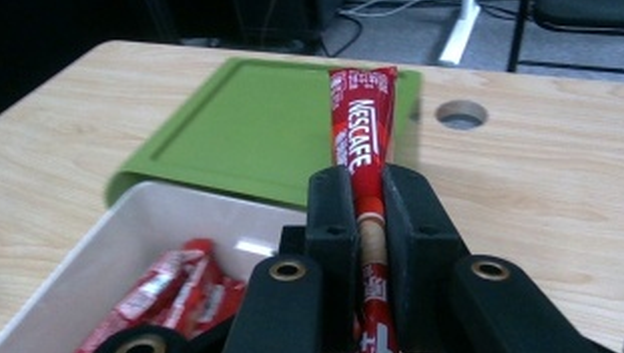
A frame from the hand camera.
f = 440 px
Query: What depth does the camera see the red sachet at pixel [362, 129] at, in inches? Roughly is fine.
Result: 6in
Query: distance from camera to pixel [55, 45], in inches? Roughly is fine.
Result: 48in
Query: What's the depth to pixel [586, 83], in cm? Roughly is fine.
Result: 44cm
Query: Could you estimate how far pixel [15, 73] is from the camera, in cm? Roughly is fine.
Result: 111cm
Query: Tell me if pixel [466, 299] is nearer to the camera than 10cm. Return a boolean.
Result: true
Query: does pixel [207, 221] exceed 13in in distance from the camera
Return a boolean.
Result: false
